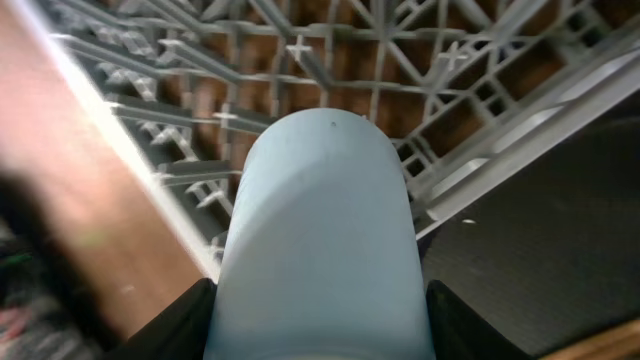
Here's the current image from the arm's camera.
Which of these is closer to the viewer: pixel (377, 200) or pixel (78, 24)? pixel (377, 200)
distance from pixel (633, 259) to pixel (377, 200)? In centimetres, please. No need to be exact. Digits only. 24
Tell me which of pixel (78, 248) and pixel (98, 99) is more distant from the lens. pixel (78, 248)
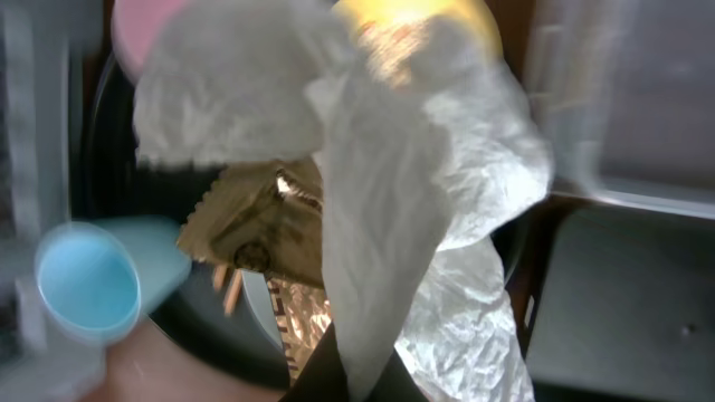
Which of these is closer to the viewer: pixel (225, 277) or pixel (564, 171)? pixel (564, 171)
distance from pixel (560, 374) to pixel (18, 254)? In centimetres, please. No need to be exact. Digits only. 43
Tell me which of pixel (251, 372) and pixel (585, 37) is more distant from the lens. pixel (251, 372)
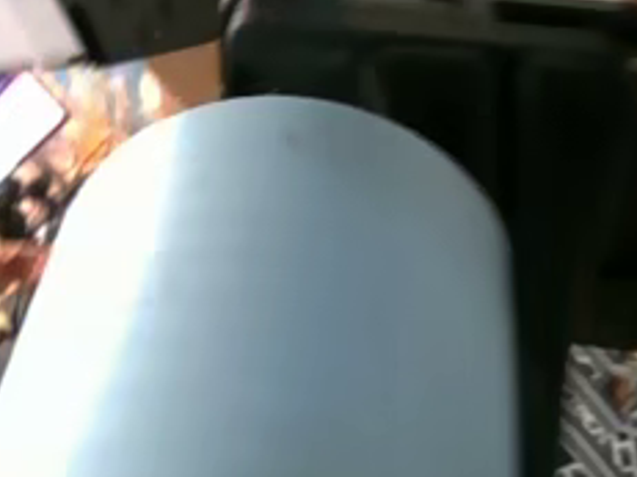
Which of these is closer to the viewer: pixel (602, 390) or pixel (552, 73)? pixel (552, 73)
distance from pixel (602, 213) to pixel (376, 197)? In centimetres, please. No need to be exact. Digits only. 5
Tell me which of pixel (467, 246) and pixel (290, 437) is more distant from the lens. pixel (467, 246)
